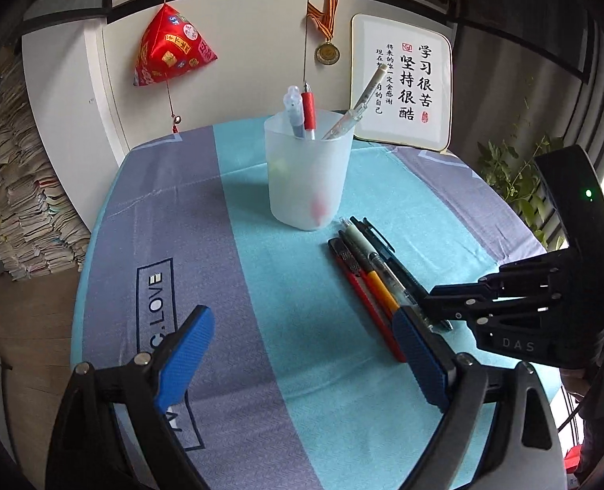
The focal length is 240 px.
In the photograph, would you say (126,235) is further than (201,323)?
Yes

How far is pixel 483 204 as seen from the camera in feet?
0.920

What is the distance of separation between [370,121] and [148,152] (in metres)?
0.378

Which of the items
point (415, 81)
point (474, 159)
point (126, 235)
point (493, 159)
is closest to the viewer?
point (126, 235)

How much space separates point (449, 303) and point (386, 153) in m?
0.263

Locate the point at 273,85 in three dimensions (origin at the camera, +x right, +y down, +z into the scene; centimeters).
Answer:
(-7.8, -42.5, 54.4)

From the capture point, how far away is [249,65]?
1.577 feet

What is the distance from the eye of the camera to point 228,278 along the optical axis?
0.194m

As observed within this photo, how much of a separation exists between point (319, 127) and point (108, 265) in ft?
0.824

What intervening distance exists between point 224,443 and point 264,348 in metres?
0.076

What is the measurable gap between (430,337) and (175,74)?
615mm

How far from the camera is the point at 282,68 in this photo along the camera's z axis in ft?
1.676

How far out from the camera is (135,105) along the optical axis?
0.446 m

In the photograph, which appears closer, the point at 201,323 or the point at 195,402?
the point at 201,323

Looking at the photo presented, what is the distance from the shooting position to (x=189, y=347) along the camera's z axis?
86 mm

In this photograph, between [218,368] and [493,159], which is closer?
[218,368]

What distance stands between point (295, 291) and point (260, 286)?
0.095ft

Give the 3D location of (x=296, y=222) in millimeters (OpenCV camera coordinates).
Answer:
(-5, -21, 227)

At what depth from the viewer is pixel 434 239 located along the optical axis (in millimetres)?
230

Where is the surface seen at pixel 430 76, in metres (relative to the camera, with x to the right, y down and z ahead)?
(0.223, -0.294, 0.304)

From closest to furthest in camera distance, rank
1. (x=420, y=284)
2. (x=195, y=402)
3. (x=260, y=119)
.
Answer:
(x=195, y=402), (x=420, y=284), (x=260, y=119)

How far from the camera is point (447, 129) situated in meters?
0.345

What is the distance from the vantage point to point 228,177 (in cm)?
28.3
